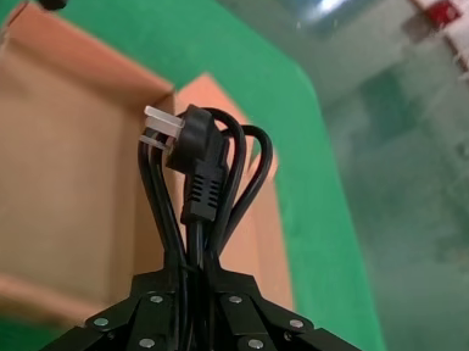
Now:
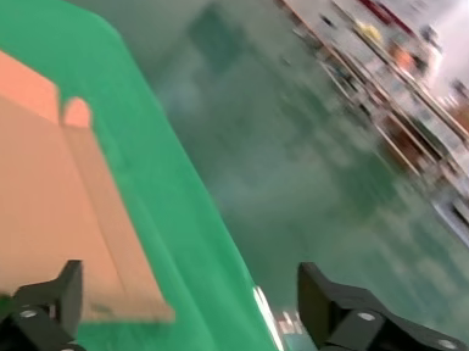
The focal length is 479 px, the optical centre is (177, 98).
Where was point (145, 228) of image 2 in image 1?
[304, 304]
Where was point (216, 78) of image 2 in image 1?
[379, 147]
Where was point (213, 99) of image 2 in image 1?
[371, 168]
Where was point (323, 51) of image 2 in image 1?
out of view
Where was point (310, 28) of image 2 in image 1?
out of view
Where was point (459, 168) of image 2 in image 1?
out of view
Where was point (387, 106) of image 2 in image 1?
out of view
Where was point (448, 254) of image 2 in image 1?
out of view
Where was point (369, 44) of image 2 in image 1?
out of view
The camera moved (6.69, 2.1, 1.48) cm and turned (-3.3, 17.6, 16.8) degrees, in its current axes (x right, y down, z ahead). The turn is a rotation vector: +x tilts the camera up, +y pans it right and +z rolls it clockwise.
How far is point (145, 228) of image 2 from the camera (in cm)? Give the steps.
In image 1: (304, 304)
Lens distortion: small
With the camera's turn undone = (304, 304) rotated by (3.3, -17.6, -16.8) degrees = (201, 242)
Shift in x = 201 - 145 = 56 px
Pixels from centre = 201 - 177 = 24 px
Depth = (focal length * move right - pixels from centre * move ahead) / shift = (479 * 6.69 - 24 * 1.48) / 56 = (3204.51 - 35.52) / 56 = 3168.99 / 56 = 56.6 cm
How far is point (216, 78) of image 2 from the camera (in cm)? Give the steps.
In image 1: (379, 147)
Lens distortion: small
With the camera's turn undone = (379, 147) rotated by (3.3, -17.6, -16.8) degrees = (224, 82)
Shift in x = 224 - 216 = 8 px, too small to triangulate
Depth ~ 333.5 cm
